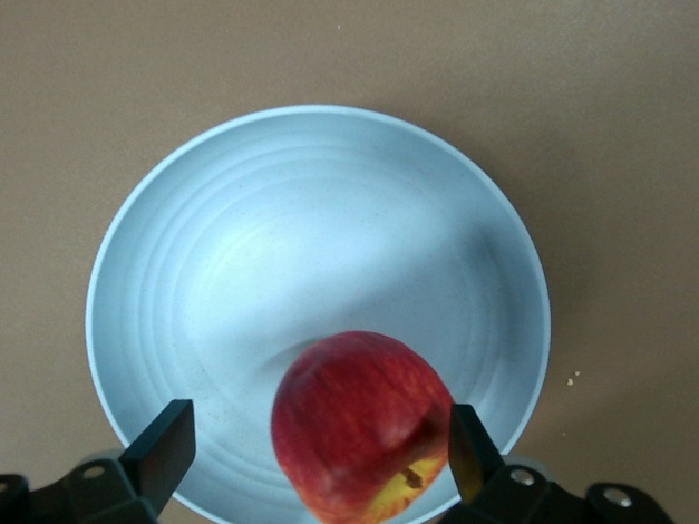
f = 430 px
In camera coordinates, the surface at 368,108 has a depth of 0.193 metres.
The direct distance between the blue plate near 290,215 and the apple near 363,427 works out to 0.098 metres.
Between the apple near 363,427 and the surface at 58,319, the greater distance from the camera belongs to the surface at 58,319.
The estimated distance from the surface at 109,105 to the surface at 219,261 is 0.084 metres.
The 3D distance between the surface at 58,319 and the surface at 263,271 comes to 0.107 metres.
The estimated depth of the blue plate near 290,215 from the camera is 0.195 metres.
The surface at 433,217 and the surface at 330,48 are 0.087 metres apart.
